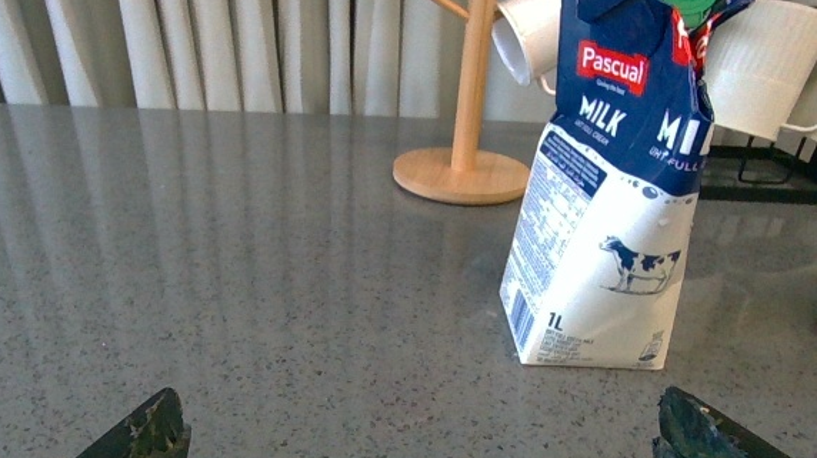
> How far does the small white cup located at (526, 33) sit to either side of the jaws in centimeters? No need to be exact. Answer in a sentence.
Taken left-right from the claw, the small white cup located at (526, 33) is located 12 cm right.
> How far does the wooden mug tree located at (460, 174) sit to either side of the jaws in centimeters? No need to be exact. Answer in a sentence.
Taken left-right from the claw, the wooden mug tree located at (460, 174) is located 8 cm right.
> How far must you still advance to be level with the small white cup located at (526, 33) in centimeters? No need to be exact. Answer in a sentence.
In the pointing direction, the distance still to close between the jaws and the small white cup located at (526, 33) is 39 cm.
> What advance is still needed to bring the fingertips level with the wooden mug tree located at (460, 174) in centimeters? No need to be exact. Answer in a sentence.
Counting only the direction the gripper points, the wooden mug tree located at (460, 174) is ahead of the jaw tips by 41 cm.
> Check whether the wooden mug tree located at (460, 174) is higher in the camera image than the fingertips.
Yes.
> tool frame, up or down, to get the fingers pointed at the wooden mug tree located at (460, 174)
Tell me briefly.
You'd move down.
